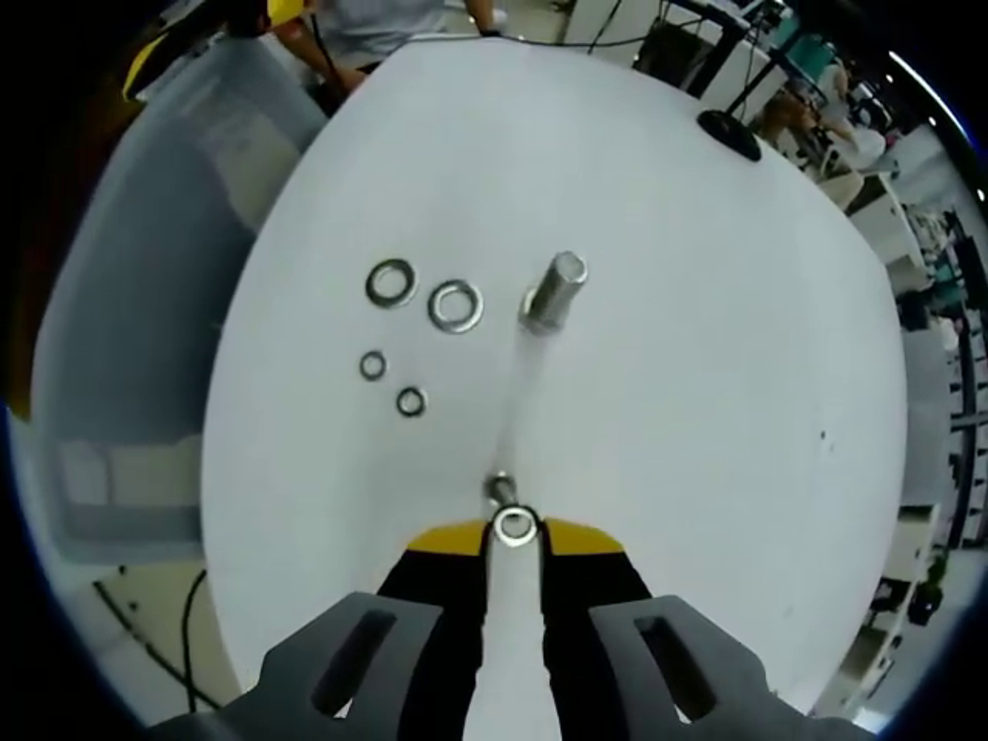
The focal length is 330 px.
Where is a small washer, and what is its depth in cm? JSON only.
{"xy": [443, 323], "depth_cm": 20.0}
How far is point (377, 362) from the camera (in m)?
0.193
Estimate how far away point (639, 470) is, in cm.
20.2
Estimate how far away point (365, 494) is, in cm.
18.1
